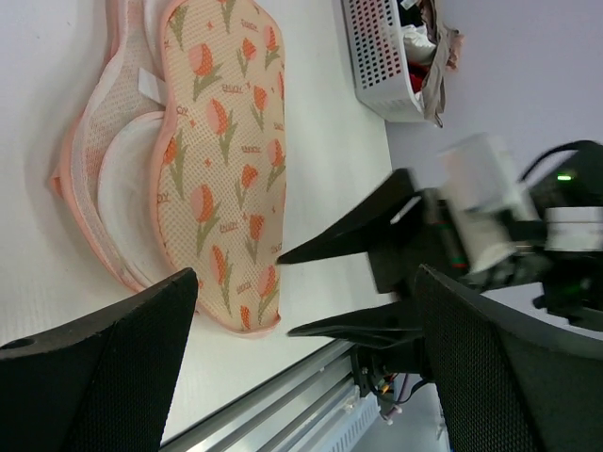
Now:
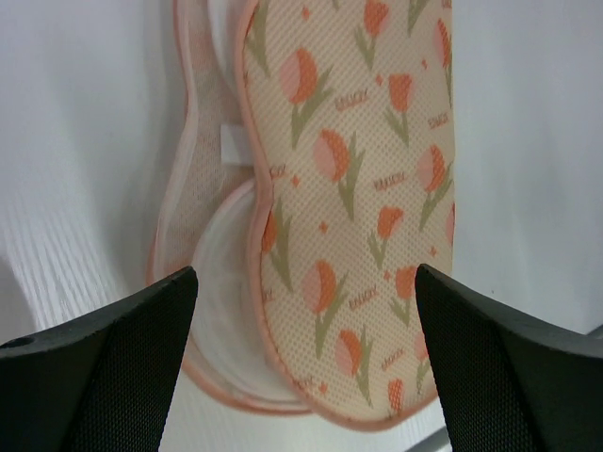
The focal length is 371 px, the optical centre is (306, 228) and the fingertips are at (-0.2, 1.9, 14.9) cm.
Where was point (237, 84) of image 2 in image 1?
[159, 46]
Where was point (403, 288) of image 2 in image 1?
[254, 231]
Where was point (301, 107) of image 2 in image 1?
[201, 79]
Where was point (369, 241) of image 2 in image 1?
[236, 185]
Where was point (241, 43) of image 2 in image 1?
[165, 23]
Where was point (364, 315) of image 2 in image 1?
[228, 241]
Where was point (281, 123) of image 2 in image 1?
[187, 82]
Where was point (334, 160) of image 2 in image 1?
[218, 121]
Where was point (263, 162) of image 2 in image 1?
[172, 100]
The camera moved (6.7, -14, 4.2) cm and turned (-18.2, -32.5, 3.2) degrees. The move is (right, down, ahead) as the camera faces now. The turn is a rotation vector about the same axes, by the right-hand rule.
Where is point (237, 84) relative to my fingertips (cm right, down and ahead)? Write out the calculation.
Match in image 1: (159, 46)
Lens distortion: small
Corrected for the turn = (159, 46) rotated by (18.2, 32.5, -3.2) degrees = (356, -109)
Disparity in y = -109 − 84 = -193 px
Pixels from centre = -109 − 228 = -337 px
Depth = (focal length × move down − pixels from centre × move ahead) / disparity = (371 × (-14) − (-337) × 4.2) / (-193) = (-5194 − (-1415.4)) / (-193) = -3778.6 / (-193) = 19.6 cm
Right of the camera = (x − centre x) × depth / focal length = (237 − 306) × 19.6 / 371 = -3.6 cm
Down from the camera = (y − centre y) × depth / focal length = (84 − 228) × 19.6 / 371 = -7.6 cm
Offset = (right, down, depth) − fingertips = (-3.6, -7.6, 19.6) − (-0.2, 1.9, 14.9) = (-3.4, -9.5, 4.7) cm
Between the fingers? no
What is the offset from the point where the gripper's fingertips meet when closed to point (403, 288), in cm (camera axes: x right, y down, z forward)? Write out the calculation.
Match in image 1: (254, 231)
Lens distortion: small
Corrected for the turn = (254, 231) rotated by (18.2, 32.5, -3.2) degrees = (477, 97)
Disparity in y = 97 − 288 = -191 px
Pixels from centre = 97 − 228 = -131 px
Depth = (focal length × move down − pixels from centre × move ahead) / disparity = (371 × (-14) − (-131) × 4.2) / (-191) = (-5194 − (-550.2)) / (-191) = -4643.8 / (-191) = 24.3 cm
Right of the camera = (x − centre x) × depth / focal length = (403 − 306) × 24.3 / 371 = 6.4 cm
Down from the camera = (y − centre y) × depth / focal length = (288 − 228) × 24.3 / 371 = 3.9 cm
Offset = (right, down, depth) − fingertips = (6.4, 3.9, 24.3) − (-0.2, 1.9, 14.9) = (6.6, 2.0, 9.4) cm
Between the fingers? no
